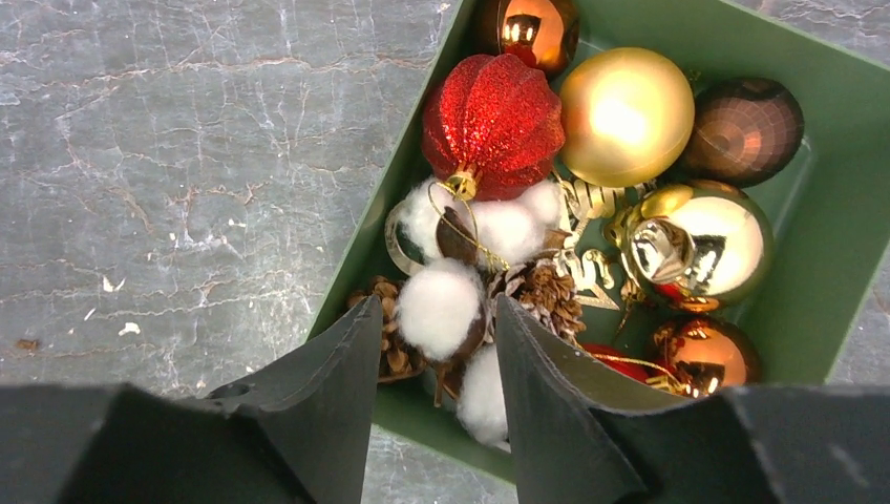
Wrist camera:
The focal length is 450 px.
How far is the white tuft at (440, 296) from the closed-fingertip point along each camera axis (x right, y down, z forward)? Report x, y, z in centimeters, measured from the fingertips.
[0.0, -0.2, 1.1]
